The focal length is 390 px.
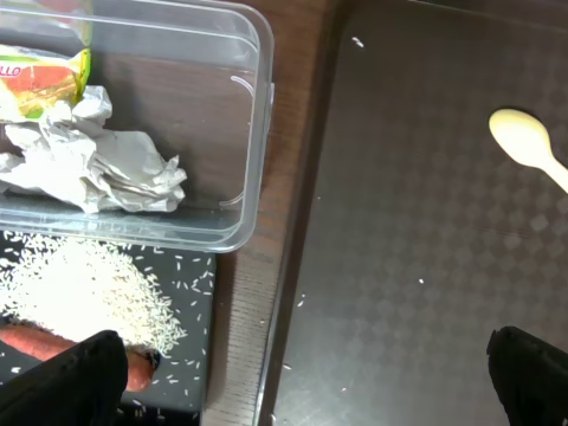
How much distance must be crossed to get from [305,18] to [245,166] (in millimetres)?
122

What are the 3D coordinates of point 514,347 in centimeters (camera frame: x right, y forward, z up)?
(5.2, 8.4, -3.1)

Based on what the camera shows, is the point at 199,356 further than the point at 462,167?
Yes

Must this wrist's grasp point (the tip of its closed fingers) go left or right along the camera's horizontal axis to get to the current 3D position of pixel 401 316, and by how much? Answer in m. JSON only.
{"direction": "right", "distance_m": 0.092}

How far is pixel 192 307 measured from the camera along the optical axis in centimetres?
31.8

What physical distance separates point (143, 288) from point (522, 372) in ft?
0.956

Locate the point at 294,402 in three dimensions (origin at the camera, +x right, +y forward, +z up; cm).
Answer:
(0.9, 32.2, -16.0)

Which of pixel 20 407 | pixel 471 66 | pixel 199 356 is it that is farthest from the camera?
pixel 199 356

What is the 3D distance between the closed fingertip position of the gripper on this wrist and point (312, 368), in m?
0.243

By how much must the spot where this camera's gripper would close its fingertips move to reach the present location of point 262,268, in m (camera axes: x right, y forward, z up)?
(-0.021, 0.218, -0.011)

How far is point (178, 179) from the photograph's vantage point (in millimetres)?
285

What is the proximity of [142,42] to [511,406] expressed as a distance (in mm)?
315

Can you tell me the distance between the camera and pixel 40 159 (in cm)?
27.3

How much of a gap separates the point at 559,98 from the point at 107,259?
1.245 ft

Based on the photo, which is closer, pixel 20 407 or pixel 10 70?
pixel 20 407

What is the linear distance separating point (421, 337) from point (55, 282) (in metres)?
0.304

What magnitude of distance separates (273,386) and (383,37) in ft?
0.964

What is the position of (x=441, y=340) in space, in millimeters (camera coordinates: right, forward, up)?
(130, 308, -105)

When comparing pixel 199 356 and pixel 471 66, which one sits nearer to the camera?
pixel 471 66

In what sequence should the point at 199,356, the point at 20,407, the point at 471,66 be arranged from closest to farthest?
the point at 20,407, the point at 471,66, the point at 199,356

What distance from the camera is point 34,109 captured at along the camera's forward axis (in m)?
0.289

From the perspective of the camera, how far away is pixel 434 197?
0.977 feet

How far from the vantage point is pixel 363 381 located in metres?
0.316

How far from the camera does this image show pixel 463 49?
0.286 m

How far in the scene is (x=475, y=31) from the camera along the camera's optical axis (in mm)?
284

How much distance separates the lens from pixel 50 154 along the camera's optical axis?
27.0 centimetres

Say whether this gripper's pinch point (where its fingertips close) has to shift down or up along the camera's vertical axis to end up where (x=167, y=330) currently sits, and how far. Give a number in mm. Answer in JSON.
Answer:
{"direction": "down", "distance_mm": 63}
